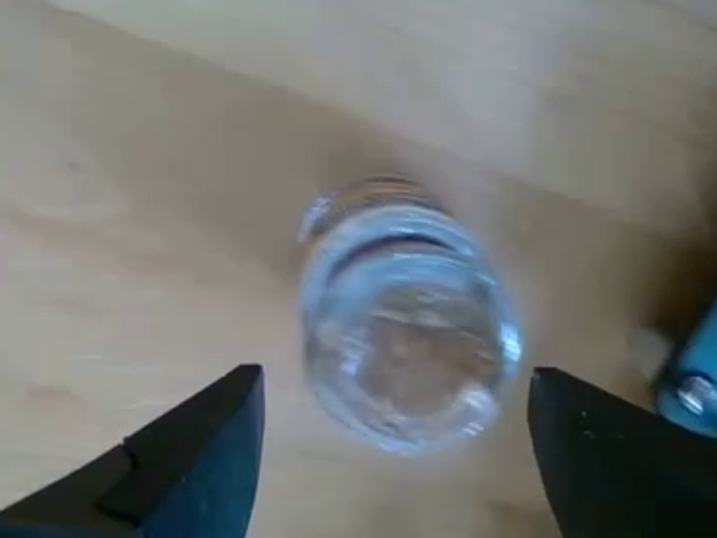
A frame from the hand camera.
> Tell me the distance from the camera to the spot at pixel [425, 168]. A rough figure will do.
about 6in
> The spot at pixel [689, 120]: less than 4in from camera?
no
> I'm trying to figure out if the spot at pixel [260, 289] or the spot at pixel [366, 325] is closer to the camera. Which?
the spot at pixel [366, 325]
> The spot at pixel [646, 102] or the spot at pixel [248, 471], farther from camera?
the spot at pixel [646, 102]
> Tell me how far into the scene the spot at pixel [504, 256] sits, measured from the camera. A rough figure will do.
about 6in
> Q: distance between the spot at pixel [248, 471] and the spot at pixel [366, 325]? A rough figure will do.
about 1in
